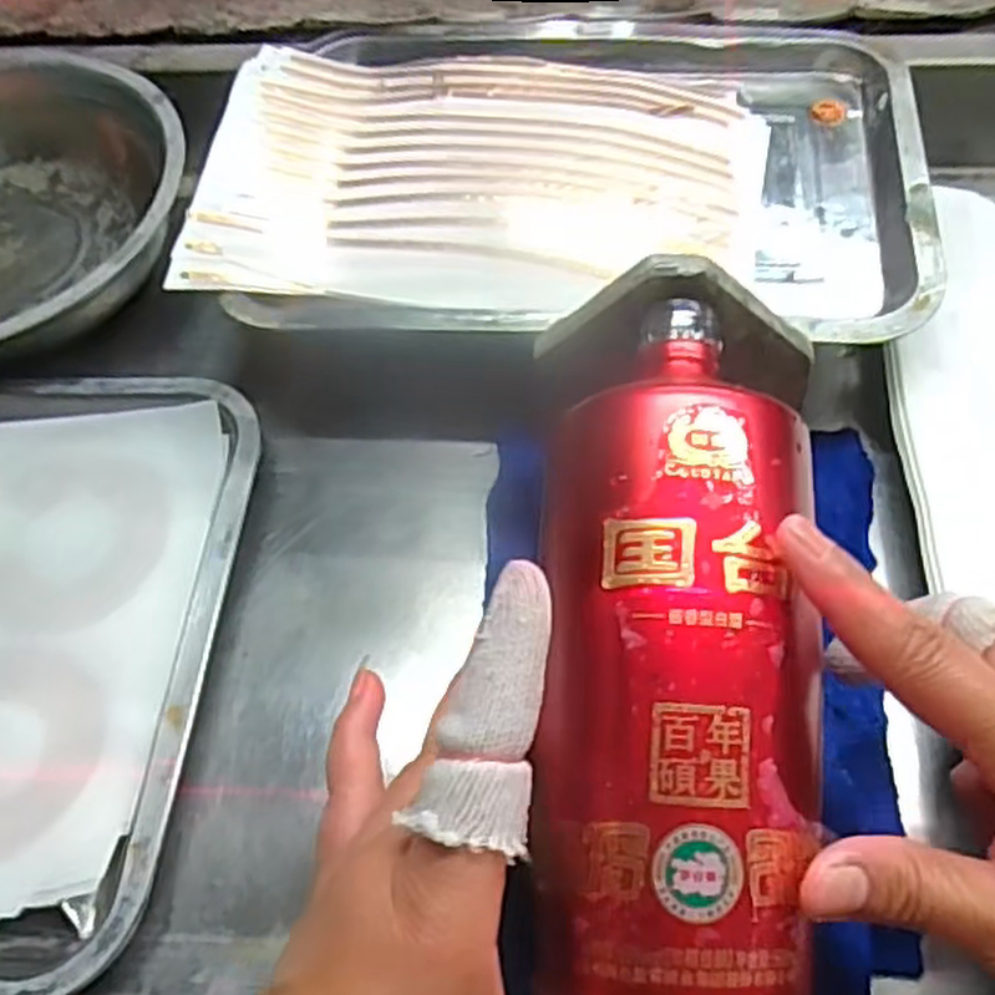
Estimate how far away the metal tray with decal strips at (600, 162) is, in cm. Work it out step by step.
Opposite edges: (198, 177), (934, 196)
Actual size ≈ 33.9 cm
Size in pixels = √((934 - 198)² + (196 - 177)²) = 736 px
Focal length ≈ 940 px
Distance from the camera = focal length × actual size / size in pixels = 940 × 33.9 / 736 = 43.3 cm
